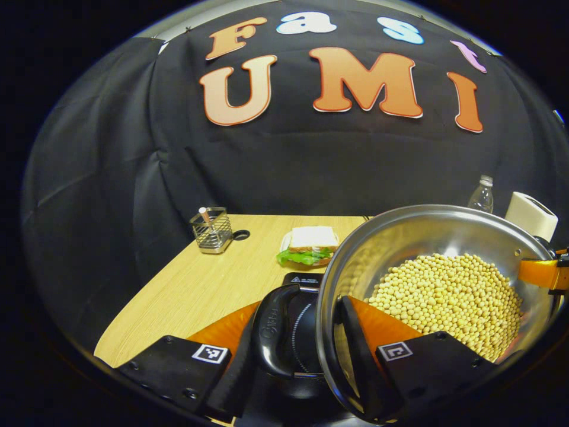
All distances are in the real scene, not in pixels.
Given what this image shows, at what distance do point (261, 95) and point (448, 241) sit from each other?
65.4 centimetres

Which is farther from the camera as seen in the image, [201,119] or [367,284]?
[201,119]

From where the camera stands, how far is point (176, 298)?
31.4cm

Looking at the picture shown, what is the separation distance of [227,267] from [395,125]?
67.2cm

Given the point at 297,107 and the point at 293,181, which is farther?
the point at 293,181

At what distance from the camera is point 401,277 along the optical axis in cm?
17.6

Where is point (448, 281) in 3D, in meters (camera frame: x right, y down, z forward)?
(0.190, 0.091, 0.144)

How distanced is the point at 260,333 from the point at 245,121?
66.6 centimetres

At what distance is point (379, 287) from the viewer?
0.176 m

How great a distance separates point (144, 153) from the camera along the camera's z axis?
55.9cm

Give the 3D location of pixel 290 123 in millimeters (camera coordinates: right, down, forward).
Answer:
(15, -326, 545)

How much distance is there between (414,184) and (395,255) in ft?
1.588

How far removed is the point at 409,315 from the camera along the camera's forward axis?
13.1 centimetres

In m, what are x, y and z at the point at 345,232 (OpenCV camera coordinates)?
(0.166, 0.060, 0.494)

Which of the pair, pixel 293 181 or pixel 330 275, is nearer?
pixel 330 275

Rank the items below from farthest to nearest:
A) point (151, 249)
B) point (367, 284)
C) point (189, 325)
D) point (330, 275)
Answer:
point (151, 249)
point (189, 325)
point (367, 284)
point (330, 275)

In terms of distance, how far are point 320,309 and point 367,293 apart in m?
0.096

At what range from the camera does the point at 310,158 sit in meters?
0.594

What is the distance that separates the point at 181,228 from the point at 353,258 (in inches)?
30.97

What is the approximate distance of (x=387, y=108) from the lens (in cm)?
43.3

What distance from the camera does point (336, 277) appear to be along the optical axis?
128mm

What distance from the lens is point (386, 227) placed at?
174 mm

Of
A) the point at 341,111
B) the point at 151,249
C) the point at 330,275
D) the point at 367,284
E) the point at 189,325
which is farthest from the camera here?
the point at 151,249
